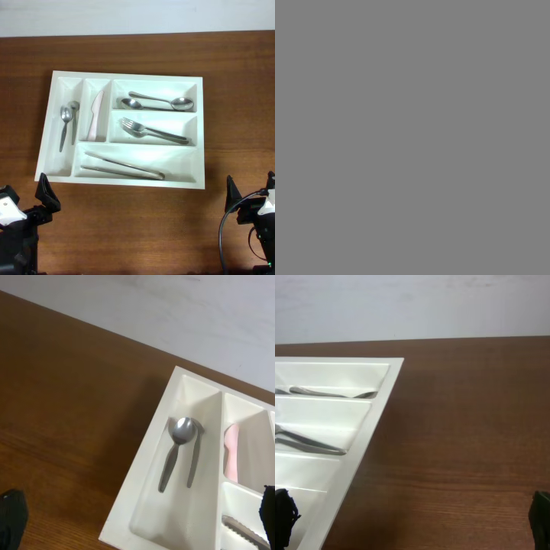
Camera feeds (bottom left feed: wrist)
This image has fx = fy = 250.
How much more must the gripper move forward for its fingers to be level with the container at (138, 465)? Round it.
0.09 m

